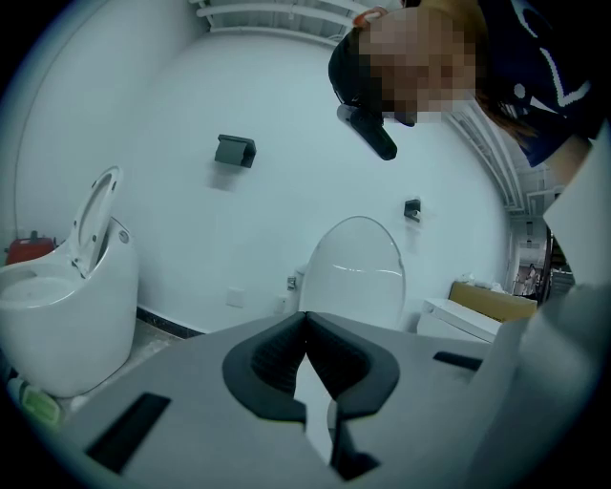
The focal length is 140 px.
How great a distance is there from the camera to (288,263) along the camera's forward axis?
736 mm

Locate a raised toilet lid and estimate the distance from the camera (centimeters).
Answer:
(355, 272), 44.1 centimeters

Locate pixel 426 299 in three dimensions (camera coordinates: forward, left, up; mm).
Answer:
(826, -881, -416)

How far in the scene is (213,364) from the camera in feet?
0.14

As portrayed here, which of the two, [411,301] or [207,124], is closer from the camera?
[207,124]

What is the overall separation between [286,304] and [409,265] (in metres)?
0.87

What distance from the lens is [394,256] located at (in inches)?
18.38

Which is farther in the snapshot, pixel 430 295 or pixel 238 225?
pixel 430 295

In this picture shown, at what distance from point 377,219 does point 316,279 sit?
0.65m

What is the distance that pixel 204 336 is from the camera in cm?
6.3

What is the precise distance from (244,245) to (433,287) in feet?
4.86

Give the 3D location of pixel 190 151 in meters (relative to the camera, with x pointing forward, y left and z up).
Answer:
(0.630, 0.669, 0.534)

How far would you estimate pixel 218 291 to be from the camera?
0.67 meters

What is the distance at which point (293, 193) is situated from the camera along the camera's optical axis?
0.74 meters

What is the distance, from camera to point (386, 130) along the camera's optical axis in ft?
2.82

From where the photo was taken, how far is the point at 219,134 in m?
0.66

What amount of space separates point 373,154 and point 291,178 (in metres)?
0.60

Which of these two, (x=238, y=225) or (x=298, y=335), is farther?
(x=238, y=225)
